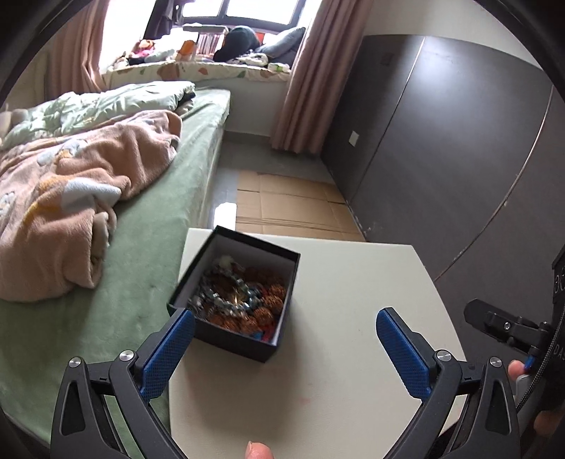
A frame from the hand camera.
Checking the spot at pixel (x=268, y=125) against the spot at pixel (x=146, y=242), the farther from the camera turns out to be the spot at pixel (x=268, y=125).
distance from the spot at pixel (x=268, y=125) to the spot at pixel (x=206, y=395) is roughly 175 cm
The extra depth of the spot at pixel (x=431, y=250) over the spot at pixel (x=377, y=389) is 49 cm.
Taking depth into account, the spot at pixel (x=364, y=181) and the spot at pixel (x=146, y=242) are 116 cm apart.
